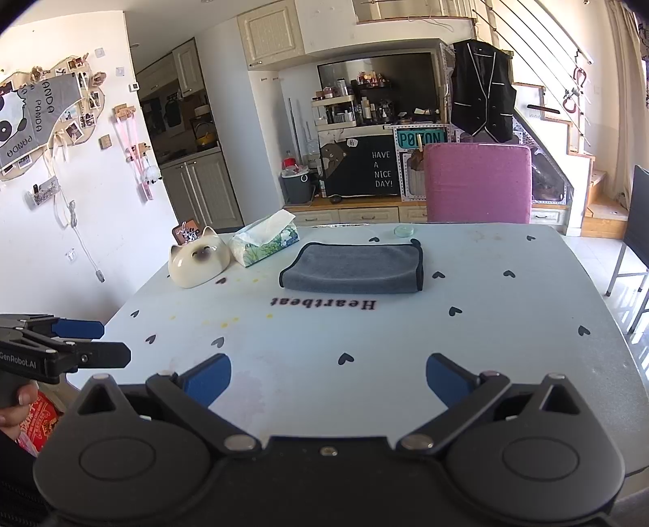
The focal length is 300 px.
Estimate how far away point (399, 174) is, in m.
2.12
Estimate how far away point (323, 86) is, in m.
2.21
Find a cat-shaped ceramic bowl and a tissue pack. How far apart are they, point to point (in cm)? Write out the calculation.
Cat-shaped ceramic bowl: pixel (194, 262), depth ≈ 71.9 cm
Tissue pack: pixel (273, 233), depth ≈ 78.6 cm
Gap across the image ≈ 21.3 cm
Depth gap = 78.6 - 71.9 = 6.7 cm
Distance = √(gap across the image² + depth gap²) = √(21.3² + 6.7²) = 22.3 cm
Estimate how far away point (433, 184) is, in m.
1.84
